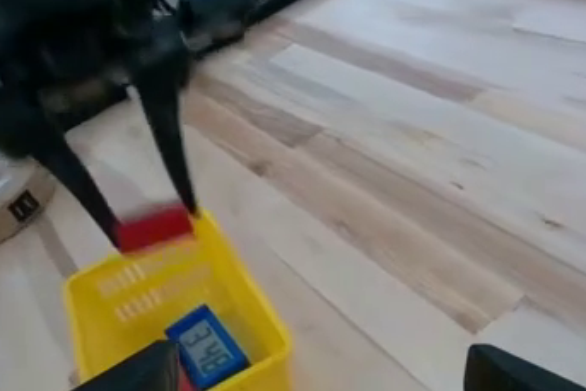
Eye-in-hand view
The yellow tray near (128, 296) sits 314 mm from the gripper's fingertips.
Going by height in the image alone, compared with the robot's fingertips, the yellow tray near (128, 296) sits higher.
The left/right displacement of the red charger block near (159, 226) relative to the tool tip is 64 mm left.
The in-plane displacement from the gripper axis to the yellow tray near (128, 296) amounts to 114 mm left and 102 mm down.
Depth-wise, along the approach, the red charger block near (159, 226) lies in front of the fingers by 158 mm.
